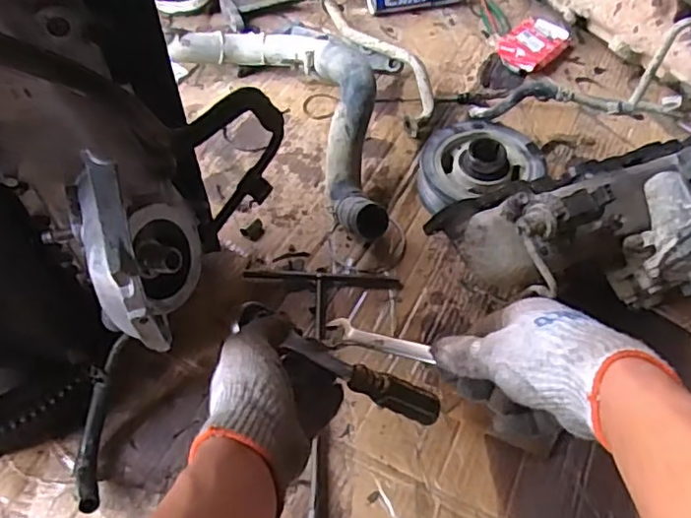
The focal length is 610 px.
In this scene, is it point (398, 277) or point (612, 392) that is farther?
point (398, 277)

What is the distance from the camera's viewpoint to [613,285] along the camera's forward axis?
0.65 metres

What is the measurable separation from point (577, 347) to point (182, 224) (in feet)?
0.91

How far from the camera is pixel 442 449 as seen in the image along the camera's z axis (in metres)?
0.59

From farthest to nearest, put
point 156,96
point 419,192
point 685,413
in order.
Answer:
point 419,192 > point 156,96 > point 685,413

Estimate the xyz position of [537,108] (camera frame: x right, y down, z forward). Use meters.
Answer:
(0.268, -0.209, 0.854)

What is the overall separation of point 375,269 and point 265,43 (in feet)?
1.16

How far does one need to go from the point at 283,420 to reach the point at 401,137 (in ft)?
1.69

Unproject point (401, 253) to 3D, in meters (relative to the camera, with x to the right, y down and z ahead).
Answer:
(0.065, -0.006, 0.714)

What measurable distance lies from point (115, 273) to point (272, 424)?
13.0 cm

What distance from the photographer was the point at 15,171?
15.07 inches

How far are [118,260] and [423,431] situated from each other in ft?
1.19

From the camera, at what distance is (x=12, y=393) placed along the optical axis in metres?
0.56

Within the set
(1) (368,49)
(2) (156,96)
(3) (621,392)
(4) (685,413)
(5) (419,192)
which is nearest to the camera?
(4) (685,413)

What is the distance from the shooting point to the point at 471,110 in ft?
2.65

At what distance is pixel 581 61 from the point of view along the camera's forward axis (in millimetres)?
906

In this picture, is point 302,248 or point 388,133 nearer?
point 302,248

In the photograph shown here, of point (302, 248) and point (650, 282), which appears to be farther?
point (302, 248)

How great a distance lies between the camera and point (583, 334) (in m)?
0.34

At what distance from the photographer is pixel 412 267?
709 millimetres

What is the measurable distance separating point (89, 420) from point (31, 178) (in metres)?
0.26

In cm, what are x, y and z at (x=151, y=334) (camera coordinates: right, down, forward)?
(-11.9, 4.6, 37.6)

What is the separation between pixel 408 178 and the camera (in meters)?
0.78
